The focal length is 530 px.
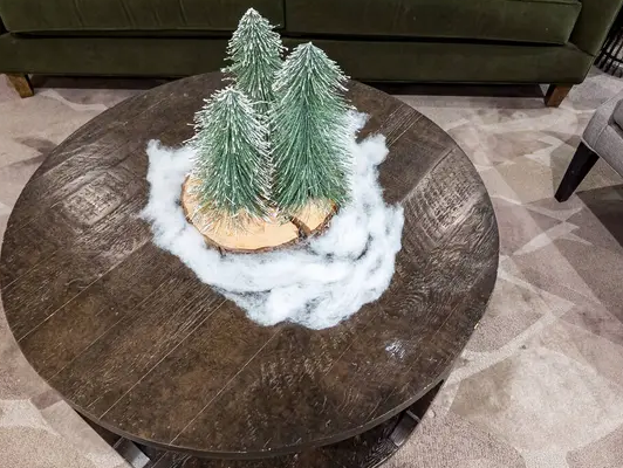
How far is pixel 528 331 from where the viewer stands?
52.6 inches

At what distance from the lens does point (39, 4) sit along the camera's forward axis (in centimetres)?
164

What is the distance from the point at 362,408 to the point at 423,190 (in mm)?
485

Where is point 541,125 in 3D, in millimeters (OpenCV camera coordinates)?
(816, -384, 1907)

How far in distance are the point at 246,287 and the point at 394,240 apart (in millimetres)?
292

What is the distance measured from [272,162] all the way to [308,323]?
0.28 metres

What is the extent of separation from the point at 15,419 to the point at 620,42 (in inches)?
96.8

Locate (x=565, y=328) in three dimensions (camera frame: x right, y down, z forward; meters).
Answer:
(0.64, 0.24, 1.35)

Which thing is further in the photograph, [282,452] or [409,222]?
[409,222]

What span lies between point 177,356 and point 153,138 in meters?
0.55

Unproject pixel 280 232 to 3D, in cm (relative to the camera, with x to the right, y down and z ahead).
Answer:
(-6, 0, 98)

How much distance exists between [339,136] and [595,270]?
0.97 metres

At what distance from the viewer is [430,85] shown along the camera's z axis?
2.05 m

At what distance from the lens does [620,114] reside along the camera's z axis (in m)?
1.39

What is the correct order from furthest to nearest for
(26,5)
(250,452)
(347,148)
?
(26,5) > (347,148) > (250,452)

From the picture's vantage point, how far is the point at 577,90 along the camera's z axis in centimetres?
206

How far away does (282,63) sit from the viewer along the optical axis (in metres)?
0.90

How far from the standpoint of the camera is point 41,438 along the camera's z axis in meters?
1.12

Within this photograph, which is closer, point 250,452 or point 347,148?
point 250,452

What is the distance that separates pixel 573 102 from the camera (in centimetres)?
201

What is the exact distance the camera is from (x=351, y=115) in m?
1.24

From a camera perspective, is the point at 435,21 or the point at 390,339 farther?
the point at 435,21

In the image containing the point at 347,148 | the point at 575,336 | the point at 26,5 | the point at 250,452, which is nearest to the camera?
the point at 250,452
